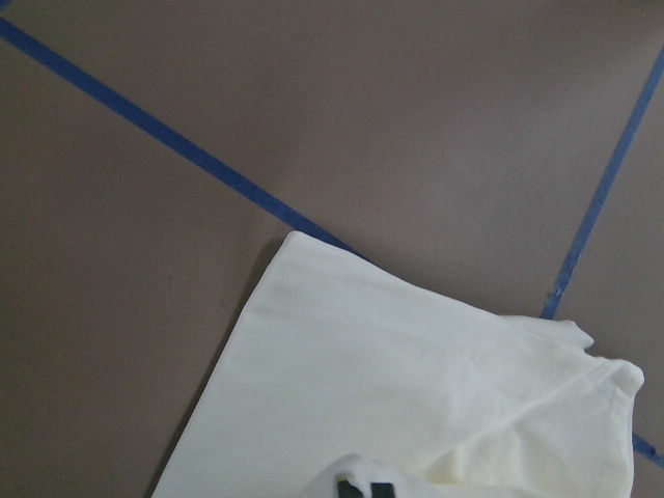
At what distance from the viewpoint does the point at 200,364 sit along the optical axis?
0.287 metres

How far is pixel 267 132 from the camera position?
12.06 inches

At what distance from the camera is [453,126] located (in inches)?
13.33

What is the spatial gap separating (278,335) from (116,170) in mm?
136

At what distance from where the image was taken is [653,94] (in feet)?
1.261

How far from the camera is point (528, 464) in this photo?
324 mm

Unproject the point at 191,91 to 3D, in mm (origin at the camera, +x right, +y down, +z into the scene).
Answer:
(-87, -98, 297)

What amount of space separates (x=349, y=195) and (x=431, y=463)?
180mm

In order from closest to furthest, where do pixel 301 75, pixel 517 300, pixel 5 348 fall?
1. pixel 5 348
2. pixel 301 75
3. pixel 517 300

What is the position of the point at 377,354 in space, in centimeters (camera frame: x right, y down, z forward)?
(2.8, 6.4, 30.3)

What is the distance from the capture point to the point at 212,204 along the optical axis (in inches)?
11.57

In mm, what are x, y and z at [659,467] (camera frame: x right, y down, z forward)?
(246, 162, 360)

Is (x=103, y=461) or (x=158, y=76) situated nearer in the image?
(x=103, y=461)

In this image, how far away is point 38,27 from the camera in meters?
0.279

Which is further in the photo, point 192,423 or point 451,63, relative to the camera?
point 451,63

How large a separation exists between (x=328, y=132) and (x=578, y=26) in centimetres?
22.3

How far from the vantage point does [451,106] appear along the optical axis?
33.9cm

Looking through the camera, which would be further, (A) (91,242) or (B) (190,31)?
(B) (190,31)

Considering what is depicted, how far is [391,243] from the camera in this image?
1.052 feet

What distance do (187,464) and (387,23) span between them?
1.021 ft

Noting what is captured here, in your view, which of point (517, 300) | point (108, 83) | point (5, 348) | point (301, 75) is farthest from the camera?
point (517, 300)

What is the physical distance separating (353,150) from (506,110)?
12.3 cm

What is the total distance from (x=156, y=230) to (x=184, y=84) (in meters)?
0.092
